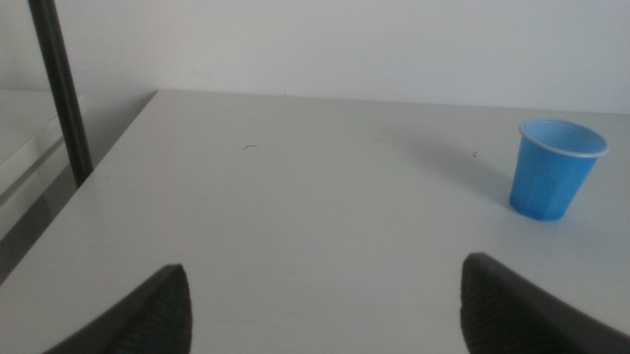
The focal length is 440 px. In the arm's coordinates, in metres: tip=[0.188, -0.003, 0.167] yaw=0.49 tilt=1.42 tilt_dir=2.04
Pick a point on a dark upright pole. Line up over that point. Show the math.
Dark upright pole: pixel (58, 88)
Spot straight below the gripper: below the image
Gap right in the image: about -0.215 m
Gap up in the image: about 0.281 m
Image right, in the arm's axes = (cos(yaw), sin(yaw)) = (cos(0.49), sin(0.49)) = (0.882, 0.471)
Image up, in the arm's axes = (-sin(yaw), cos(yaw)) = (-0.471, 0.882)
Move = gap right * image right + gap up * image up = -0.215 * (0.882, 0.471) + 0.281 * (-0.471, 0.882) = (-0.322, 0.147) m
New position = tip + move = (0.188, -0.003) + (-0.322, 0.147) = (-0.134, 0.144) m
Length of the move = sqrt((-0.322)^2 + 0.147^2) = 0.354 m
Lined up before the move (within 0.02 m)? 0.354 >= 0.02, so no
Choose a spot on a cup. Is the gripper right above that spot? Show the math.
Cup: pixel (553, 167)
Spot straight below the gripper: below the image
Gap right in the image: about 0.208 m
Gap up in the image: about 0.241 m
Image right, in the arm's axes = (cos(yaw), sin(yaw)) = (cos(0.49), sin(0.49)) = (0.882, 0.471)
Image up, in the arm's axes = (-sin(yaw), cos(yaw)) = (-0.471, 0.882)
Move = gap right * image right + gap up * image up = 0.208 * (0.882, 0.471) + 0.241 * (-0.471, 0.882) = (0.070, 0.311) m
New position = tip + move = (0.188, -0.003) + (0.070, 0.311) = (0.258, 0.308) m
Length of the move = sqrt(0.070^2 + 0.311^2) = 0.319 m
Lined up (within 0.02 m)? 0.319 >= 0.02, so no
